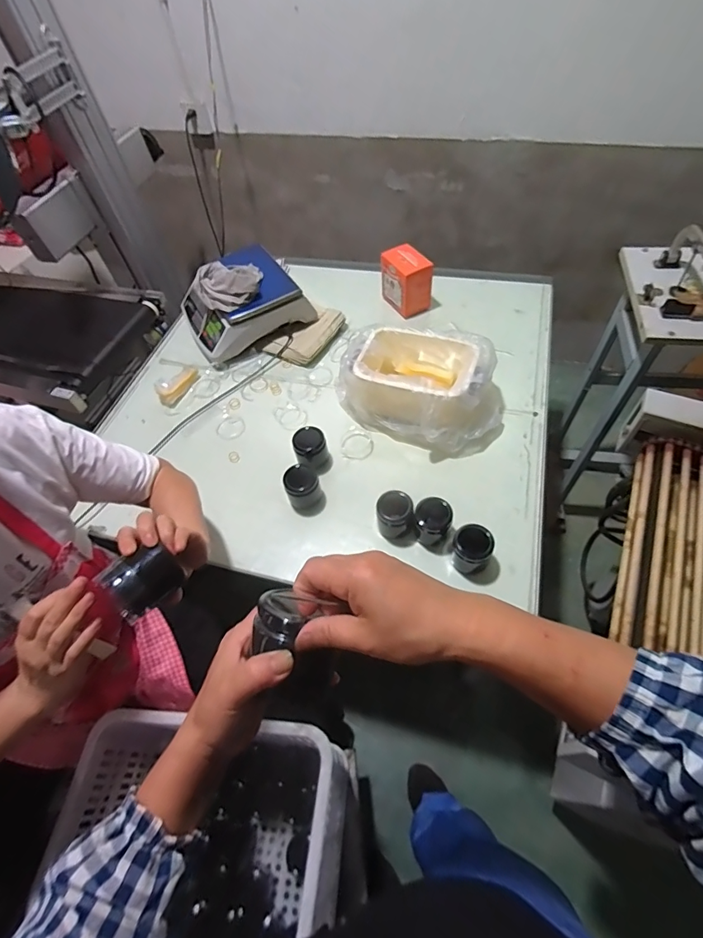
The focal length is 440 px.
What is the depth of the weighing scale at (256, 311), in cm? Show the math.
Opposite edges: (192, 334), (297, 284)
True size ≈ 30.5 cm
Apparent size = √((297 − 192)² + (334 − 284)²) = 116 px
Distance = focal length × true size / apparent size = 440 × 30.5 / 116 = 115.7 cm
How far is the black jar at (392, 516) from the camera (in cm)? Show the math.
Opposite edges: (393, 490), (393, 542)
True size ≈ 9.5 cm
Apparent size = 542 − 490 = 52 px
Distance = focal length × true size / apparent size = 440 × 9.5 / 52 = 80.4 cm
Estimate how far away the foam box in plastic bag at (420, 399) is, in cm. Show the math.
Opposite edges: (340, 398), (502, 398)
True size ≈ 34.3 cm
Apparent size = 502 − 340 = 162 px
Distance = focal length × true size / apparent size = 440 × 34.3 / 162 = 93.2 cm
